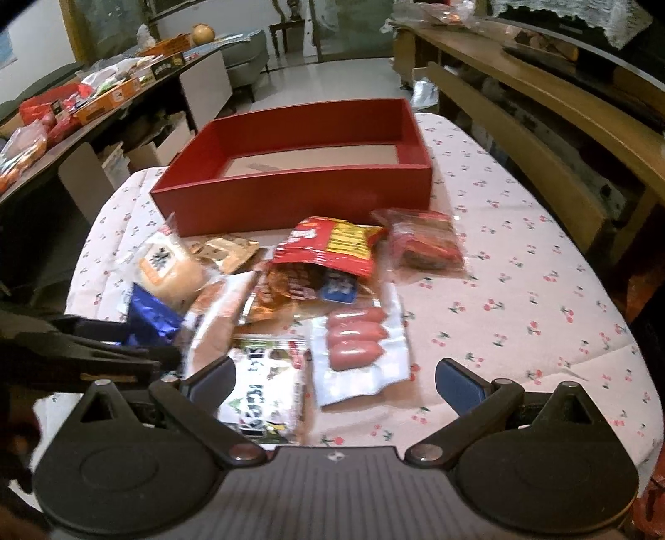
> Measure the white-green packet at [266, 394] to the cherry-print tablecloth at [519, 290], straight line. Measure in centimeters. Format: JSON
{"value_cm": 22.5}
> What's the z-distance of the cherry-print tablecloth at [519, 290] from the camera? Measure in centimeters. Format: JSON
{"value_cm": 24.1}
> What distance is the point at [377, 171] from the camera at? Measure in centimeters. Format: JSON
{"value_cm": 25.0}
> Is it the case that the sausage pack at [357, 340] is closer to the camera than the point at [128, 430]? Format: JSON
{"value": false}
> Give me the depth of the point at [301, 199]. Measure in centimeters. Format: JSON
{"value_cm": 28.2}
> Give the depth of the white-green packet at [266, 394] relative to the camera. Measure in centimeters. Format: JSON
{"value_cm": 19.6}
